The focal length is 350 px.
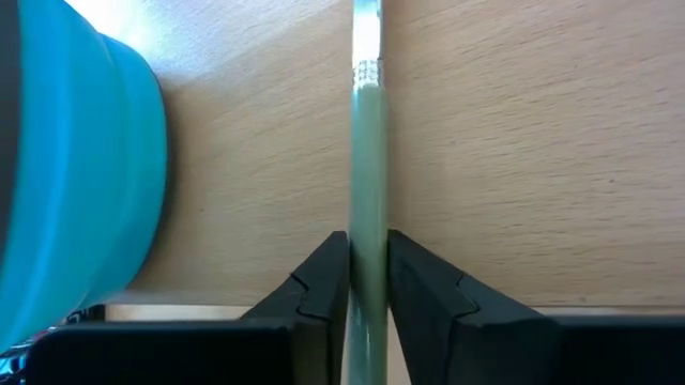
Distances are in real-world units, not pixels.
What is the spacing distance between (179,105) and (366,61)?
10.2 centimetres

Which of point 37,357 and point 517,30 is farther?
point 517,30

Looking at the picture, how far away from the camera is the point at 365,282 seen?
9.1 centimetres

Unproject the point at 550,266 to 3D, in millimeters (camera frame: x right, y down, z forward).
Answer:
(51, 19, 85)

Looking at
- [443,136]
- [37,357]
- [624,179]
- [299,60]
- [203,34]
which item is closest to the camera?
[37,357]

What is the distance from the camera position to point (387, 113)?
0.330 feet

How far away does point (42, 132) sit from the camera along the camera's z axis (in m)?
0.10

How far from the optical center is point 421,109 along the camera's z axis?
4.00 inches

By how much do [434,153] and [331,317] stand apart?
0.187 feet

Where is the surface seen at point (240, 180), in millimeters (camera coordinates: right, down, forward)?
(-39, -4, 139)

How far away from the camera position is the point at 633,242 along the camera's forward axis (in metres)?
0.08

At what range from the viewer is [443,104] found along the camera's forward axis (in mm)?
100

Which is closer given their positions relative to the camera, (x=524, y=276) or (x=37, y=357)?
(x=37, y=357)

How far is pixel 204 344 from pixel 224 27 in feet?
0.48

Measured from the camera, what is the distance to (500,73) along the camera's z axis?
0.09 meters

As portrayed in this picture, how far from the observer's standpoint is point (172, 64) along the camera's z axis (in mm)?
166

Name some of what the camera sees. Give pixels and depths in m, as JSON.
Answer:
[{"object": "green-handled utensil", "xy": [366, 160], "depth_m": 0.096}]

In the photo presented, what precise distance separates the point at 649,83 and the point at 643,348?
67 mm
